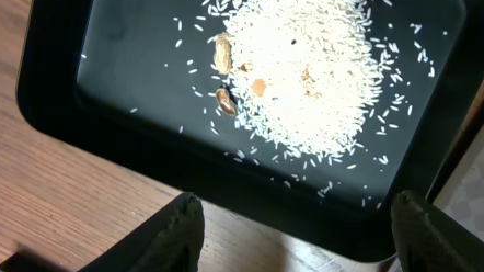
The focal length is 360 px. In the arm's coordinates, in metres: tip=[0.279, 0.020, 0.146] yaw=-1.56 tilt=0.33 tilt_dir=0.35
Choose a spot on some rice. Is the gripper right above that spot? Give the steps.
Rice: at (297, 79)
Where the gripper would land: (318, 102)
Gap right in the image: about -0.014 m
Gap up in the image: about 0.016 m
Image right, in the arm's axes = (cos(yaw), sin(yaw)) = (cos(-1.56), sin(-1.56)) = (0.011, -1.000)
Image up, in the arm's axes = (-sin(yaw), cos(yaw)) = (1.000, 0.011)
Move = gap right * image right + gap up * image up = -0.014 * (0.011, -1.000) + 0.016 * (1.000, 0.011) = (0.016, 0.014) m
Goal = tip + move = (0.279, 0.020) + (0.016, 0.014) = (0.295, 0.034) m
Distance to move = sqrt(0.016^2 + 0.014^2) = 0.021 m
Lined up (within 0.02 m)? 0.021 >= 0.02, so no
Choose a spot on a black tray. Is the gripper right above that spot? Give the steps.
Black tray: at (61, 95)
Where the gripper would land: (318, 102)
Gap right in the image: about -0.193 m
Gap up in the image: about -0.001 m
Image right, in the arm's axes = (cos(yaw), sin(yaw)) = (cos(-1.56), sin(-1.56)) = (0.011, -1.000)
Image up, in the arm's axes = (-sin(yaw), cos(yaw)) = (1.000, 0.011)
Move = gap right * image right + gap up * image up = -0.193 * (0.011, -1.000) + (-0.001) * (1.000, 0.011) = (-0.003, 0.193) m
Goal = tip + move = (0.279, 0.020) + (-0.003, 0.193) = (0.276, 0.213) m
Distance to move = sqrt((-0.003)^2 + 0.193^2) = 0.193 m
Lined up (within 0.02 m)? 0.193 >= 0.02, so no
